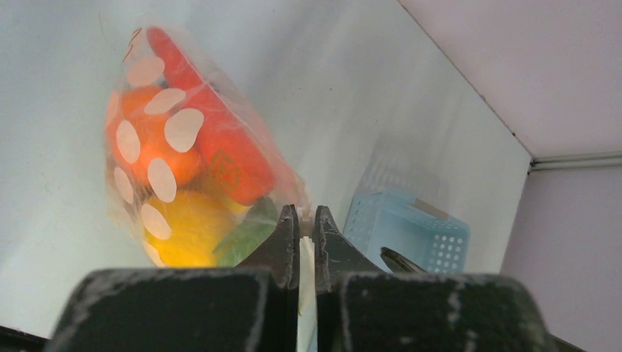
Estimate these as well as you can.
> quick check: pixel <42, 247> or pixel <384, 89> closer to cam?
Pixel <42, 247> is the nearer one.
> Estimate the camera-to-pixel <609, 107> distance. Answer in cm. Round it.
Its depth is about 62 centimetres.
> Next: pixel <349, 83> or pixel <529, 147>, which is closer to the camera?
Should be pixel <349, 83>.
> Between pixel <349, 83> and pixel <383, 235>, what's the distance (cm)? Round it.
~27 centimetres
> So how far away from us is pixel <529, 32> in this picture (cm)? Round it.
I'd say 56 centimetres.
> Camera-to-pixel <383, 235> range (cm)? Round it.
About 55 centimetres from the camera.
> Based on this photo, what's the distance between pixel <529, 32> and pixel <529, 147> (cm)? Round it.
My estimate is 36 centimetres.
